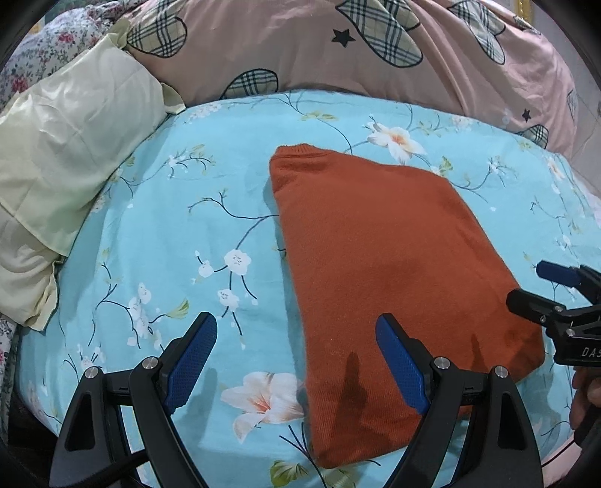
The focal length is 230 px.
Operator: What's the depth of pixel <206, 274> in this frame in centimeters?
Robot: It's 21.9 cm away.
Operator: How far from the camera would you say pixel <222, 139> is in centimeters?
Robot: Roughly 34.5 cm from the viewpoint.
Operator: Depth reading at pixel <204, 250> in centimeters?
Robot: Around 23.6 cm.
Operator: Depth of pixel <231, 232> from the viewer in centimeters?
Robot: Pixel <231, 232> sits about 24.9 cm away.
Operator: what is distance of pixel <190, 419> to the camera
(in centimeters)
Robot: 13.5 cm or so.
